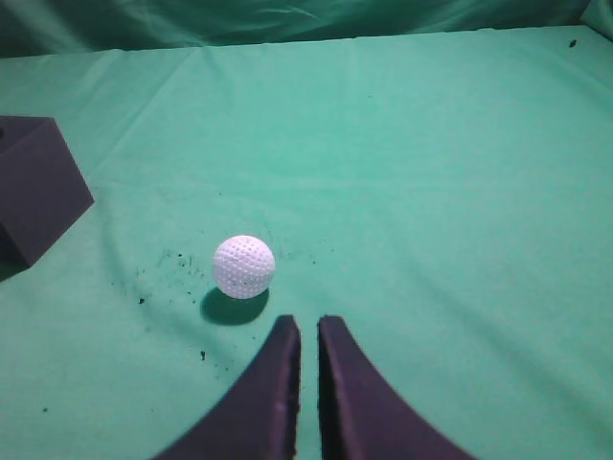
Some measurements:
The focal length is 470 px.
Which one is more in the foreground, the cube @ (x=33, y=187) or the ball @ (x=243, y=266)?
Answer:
ball
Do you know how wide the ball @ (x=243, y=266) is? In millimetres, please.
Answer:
37
